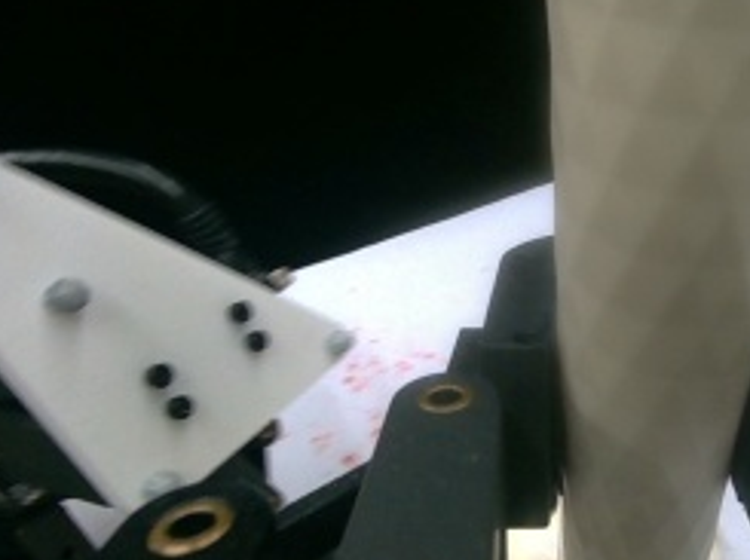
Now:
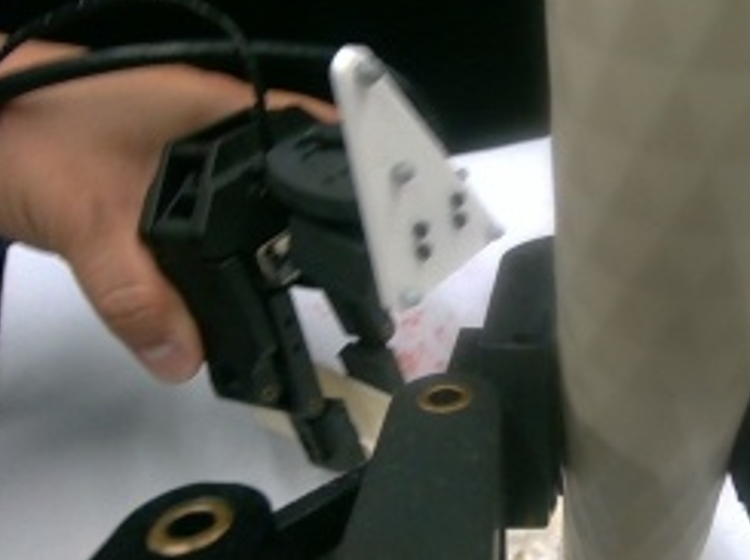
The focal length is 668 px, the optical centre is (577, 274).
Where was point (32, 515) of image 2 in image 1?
out of view
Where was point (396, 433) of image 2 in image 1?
on the gripper
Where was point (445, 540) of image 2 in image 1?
on the gripper
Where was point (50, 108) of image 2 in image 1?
out of view
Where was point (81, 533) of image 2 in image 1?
out of view
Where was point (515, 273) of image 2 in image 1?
on the gripper
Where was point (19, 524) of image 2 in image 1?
out of view
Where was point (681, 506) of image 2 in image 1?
on the gripper
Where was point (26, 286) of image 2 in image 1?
out of view
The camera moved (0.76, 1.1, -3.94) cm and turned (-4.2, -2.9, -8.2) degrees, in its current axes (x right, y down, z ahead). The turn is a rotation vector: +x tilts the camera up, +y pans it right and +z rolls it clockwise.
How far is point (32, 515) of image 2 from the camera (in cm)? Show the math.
Same point in image 1: out of view, so can't triangulate
Estimated depth ≈ 24.7 cm
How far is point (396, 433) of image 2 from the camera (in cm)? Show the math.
Same point in image 1: it moves with the camera, so can't triangulate
Estimated depth ≈ 6.6 cm
